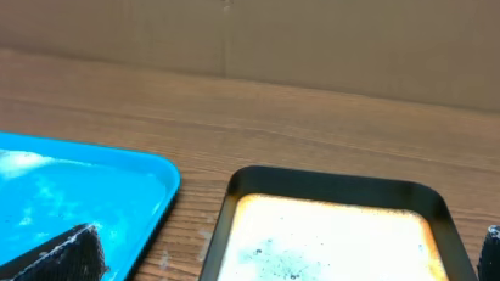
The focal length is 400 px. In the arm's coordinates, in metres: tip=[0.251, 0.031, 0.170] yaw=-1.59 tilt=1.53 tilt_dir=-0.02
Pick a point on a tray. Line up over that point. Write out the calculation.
Tray: pixel (355, 192)
Going straight down, the gripper lands: below the picture
Gap right in the picture ~ 0.075 m
Gap up in the picture ~ 0.219 m
Picture right, in the arm's axes = (cos(yaw), sin(yaw)) = (cos(-1.59), sin(-1.59)) = (-0.019, -1.000)
Picture up, in the arm's axes = (-sin(yaw), cos(yaw)) = (1.000, -0.019)
Move = gap right * picture right + gap up * picture up = 0.075 * (-0.019, -1.000) + 0.219 * (1.000, -0.019) = (0.218, -0.079) m
Goal = tip + move = (0.251, 0.031) + (0.218, -0.079) = (0.469, -0.048) m
Length of the move = sqrt(0.218**2 + (-0.079)**2) = 0.232 m
Already lined up (within 0.02 m)? 0.232 >= 0.02, so no
